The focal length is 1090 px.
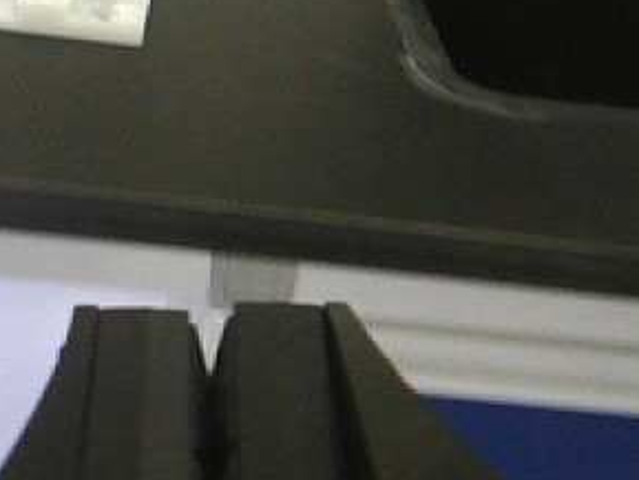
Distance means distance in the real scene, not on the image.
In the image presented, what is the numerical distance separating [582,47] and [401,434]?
977mm

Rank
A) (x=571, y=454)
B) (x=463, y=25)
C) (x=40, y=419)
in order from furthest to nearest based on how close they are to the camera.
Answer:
(x=463, y=25) > (x=571, y=454) > (x=40, y=419)

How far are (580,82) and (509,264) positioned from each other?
23.74 inches

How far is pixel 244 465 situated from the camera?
0.327 feet

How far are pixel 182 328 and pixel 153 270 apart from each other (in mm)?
374

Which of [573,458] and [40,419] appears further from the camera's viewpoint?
[573,458]

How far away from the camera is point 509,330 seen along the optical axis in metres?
0.528

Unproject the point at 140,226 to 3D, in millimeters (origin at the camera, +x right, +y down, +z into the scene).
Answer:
(-76, -5, 467)

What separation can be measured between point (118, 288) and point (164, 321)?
38.2cm

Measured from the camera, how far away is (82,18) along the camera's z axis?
1.873 ft

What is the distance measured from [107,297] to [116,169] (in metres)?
0.061

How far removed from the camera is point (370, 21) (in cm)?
66.3

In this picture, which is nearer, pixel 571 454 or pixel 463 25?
pixel 571 454

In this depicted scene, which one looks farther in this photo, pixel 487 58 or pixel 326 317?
pixel 487 58

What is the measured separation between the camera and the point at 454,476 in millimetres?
95

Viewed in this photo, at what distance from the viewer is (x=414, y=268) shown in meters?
0.489

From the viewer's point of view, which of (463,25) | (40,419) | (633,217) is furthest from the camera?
(463,25)

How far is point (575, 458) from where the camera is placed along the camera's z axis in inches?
22.88

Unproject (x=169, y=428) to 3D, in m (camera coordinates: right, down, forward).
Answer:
(-0.014, 0.017, 0.102)

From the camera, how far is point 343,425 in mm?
106

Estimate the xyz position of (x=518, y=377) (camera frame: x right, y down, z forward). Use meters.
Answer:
(0.093, 0.063, 0.549)

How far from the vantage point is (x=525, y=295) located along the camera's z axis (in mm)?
511

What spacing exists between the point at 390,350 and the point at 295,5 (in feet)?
0.784
